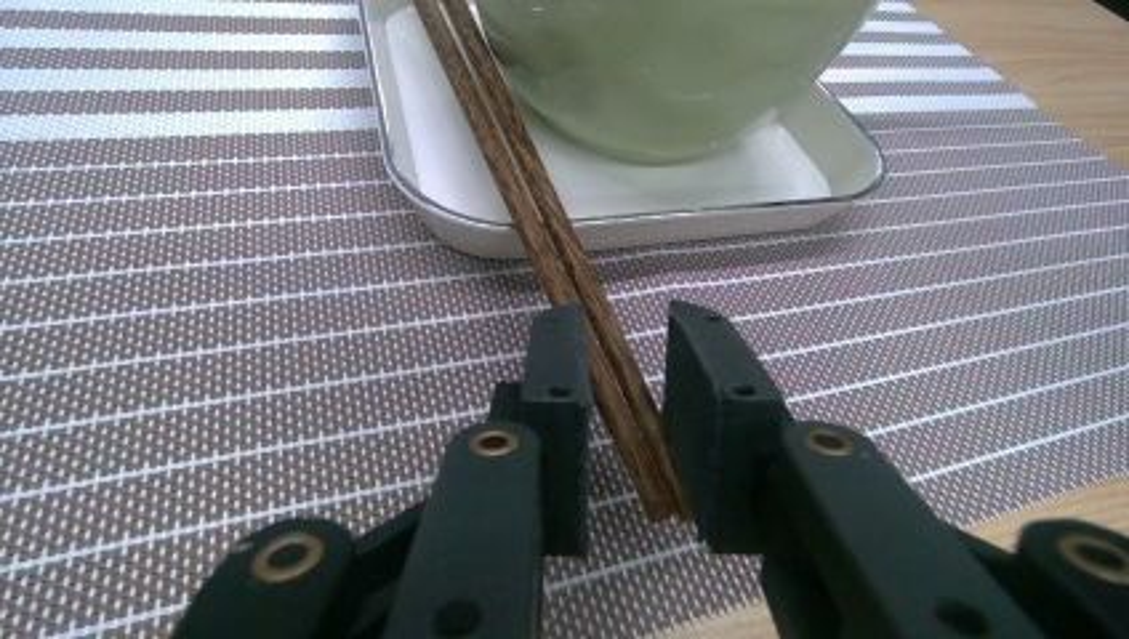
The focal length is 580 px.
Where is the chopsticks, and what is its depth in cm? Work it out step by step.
Position in the image: (533, 201)
Edges: (534, 266), (580, 245)
Size in pixels = sqrt((580 - 534)^2 + (266 - 245)^2) = 51 px
Real size ≈ 1.1 cm
Depth = focal length * real size / size in pixels = 580 * 1.1 / 51 = 12.5 cm
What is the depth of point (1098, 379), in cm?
16.6
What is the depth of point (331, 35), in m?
0.20
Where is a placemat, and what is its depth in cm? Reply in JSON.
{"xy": [201, 267], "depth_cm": 13.6}
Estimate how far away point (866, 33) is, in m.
0.28
